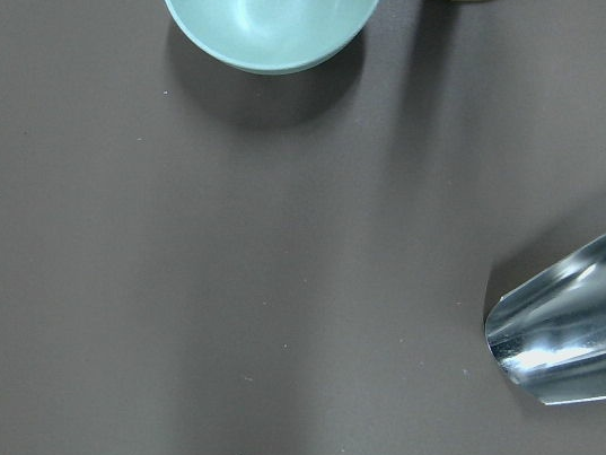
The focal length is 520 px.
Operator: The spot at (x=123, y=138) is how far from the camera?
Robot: 34.9 cm
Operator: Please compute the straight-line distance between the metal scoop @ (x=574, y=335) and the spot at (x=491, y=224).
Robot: 8.0 cm
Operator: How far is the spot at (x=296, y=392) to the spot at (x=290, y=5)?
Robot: 25.2 cm
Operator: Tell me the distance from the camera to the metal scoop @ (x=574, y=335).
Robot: 31.0 cm
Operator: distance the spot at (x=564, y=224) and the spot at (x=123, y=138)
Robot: 29.2 cm
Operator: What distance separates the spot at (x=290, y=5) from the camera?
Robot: 33.9 cm
